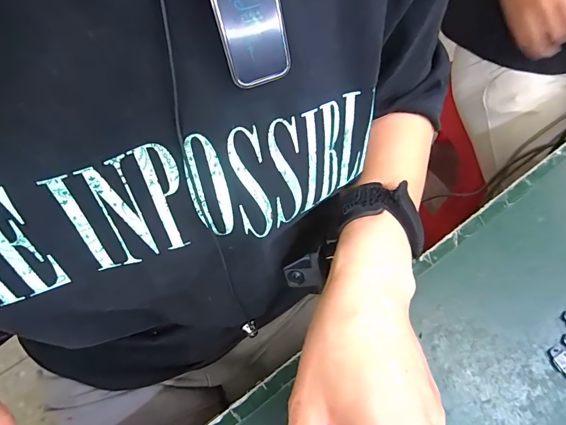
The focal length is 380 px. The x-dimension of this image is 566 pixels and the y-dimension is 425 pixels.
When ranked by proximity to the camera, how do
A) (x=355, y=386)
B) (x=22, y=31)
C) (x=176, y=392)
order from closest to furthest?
(x=22, y=31)
(x=355, y=386)
(x=176, y=392)

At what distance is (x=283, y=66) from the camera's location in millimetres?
169

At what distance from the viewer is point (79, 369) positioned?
0.370 meters

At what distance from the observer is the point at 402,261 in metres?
0.225

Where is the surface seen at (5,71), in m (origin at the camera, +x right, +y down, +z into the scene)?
(-0.096, -0.048, 0.143)

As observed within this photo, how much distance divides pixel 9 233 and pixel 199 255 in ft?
0.286

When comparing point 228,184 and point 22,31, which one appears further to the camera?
point 228,184

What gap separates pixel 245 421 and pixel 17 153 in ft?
0.704

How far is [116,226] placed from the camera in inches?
7.64

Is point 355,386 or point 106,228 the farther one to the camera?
point 106,228

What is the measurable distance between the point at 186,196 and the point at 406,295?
136 millimetres

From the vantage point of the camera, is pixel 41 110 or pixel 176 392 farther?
pixel 176 392

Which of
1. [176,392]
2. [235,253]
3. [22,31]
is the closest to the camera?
[22,31]

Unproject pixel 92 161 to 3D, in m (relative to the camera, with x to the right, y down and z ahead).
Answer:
(-0.081, -0.021, 0.170)

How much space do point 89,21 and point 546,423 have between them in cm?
35.6

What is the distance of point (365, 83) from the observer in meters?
0.217

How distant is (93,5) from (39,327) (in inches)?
6.90

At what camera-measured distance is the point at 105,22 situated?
0.143 meters

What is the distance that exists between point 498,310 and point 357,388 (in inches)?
7.53

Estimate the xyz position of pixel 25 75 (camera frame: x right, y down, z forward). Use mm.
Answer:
(-90, -48, 145)

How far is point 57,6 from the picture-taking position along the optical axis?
0.446ft

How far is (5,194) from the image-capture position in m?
0.166

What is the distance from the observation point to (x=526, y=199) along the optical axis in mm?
345
